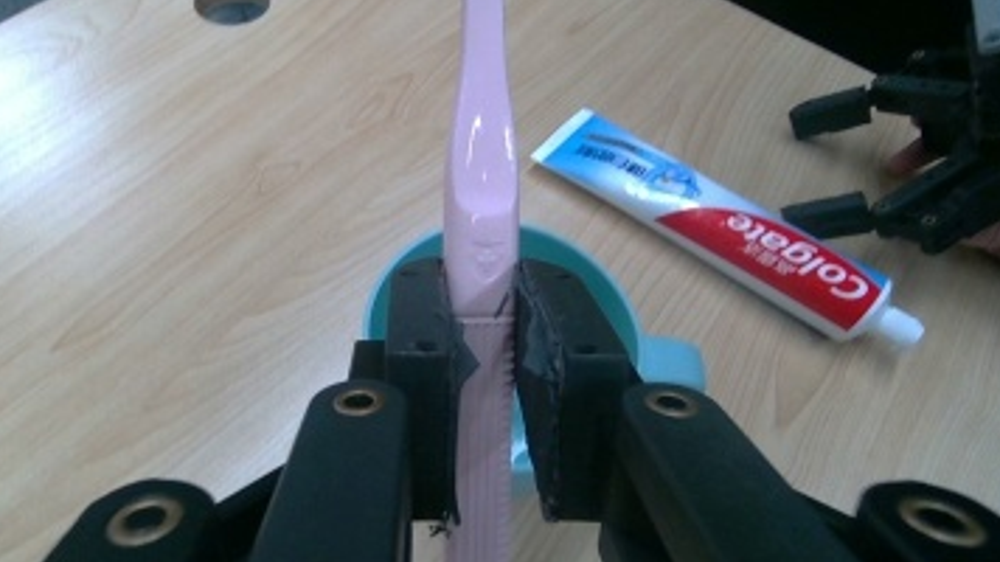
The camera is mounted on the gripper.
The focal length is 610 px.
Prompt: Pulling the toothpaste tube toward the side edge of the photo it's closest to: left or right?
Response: Right.

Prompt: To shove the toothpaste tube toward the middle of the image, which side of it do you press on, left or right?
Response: Right.

